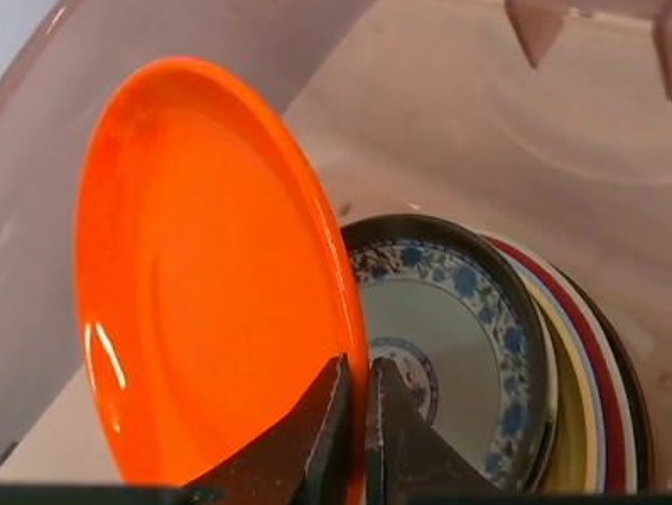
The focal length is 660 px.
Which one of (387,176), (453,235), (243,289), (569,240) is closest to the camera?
(243,289)

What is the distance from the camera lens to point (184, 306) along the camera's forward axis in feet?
0.707

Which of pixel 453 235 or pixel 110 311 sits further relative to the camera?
pixel 453 235

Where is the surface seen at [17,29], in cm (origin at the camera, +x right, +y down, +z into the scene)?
(-18.3, -12.8, 40.6)

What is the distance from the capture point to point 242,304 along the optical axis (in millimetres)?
191

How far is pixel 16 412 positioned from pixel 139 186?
0.381 metres

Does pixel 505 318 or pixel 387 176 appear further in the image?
pixel 387 176

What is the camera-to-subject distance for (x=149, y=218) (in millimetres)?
224

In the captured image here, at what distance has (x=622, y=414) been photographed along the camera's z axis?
22.0cm

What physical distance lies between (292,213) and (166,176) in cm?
6.4

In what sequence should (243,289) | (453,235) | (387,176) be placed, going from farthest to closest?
(387,176) > (453,235) > (243,289)

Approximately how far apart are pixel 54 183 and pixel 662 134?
1.052ft

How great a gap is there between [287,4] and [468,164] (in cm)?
11.8

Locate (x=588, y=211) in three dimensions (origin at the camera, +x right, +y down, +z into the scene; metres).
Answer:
(0.114, -0.018, 0.291)

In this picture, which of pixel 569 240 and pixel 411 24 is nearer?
pixel 411 24

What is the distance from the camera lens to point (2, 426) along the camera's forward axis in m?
0.529

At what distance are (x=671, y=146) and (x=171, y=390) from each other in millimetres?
171

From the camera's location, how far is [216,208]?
197 millimetres

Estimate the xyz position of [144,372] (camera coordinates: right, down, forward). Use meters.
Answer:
(-0.067, 0.042, 0.234)

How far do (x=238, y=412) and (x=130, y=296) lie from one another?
67 millimetres

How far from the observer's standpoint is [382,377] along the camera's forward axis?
0.413 ft

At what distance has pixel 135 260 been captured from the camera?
23.3 cm

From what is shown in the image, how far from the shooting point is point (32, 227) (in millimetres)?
387
